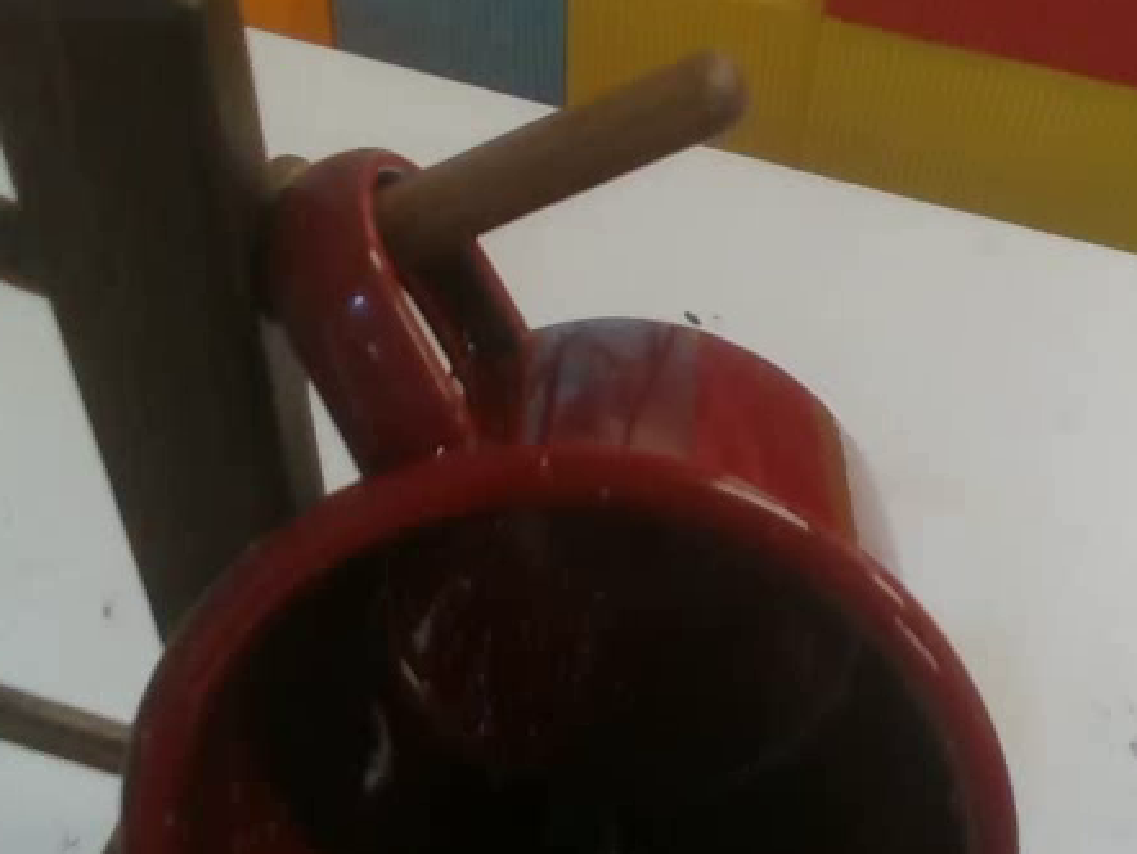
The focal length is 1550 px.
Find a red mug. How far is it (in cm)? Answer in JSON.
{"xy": [592, 590], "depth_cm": 21.7}
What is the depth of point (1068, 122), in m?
0.888
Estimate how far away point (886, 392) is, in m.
0.576
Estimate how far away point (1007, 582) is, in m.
0.525
